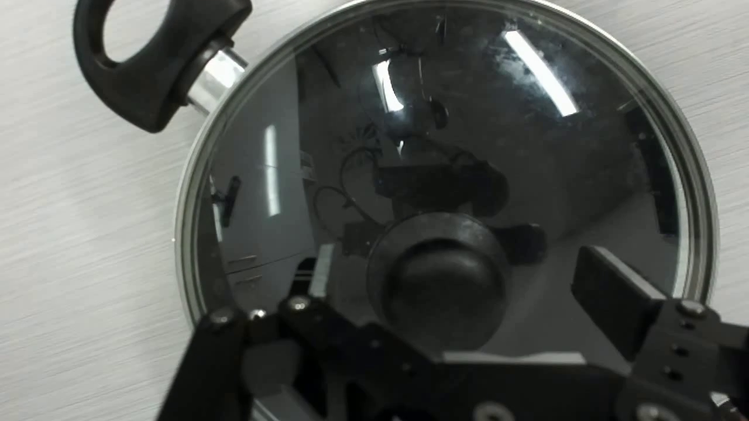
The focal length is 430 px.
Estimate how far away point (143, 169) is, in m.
0.305
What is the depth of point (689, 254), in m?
0.192
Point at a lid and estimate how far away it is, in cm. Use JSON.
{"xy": [456, 218], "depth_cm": 16.7}
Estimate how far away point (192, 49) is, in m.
0.197
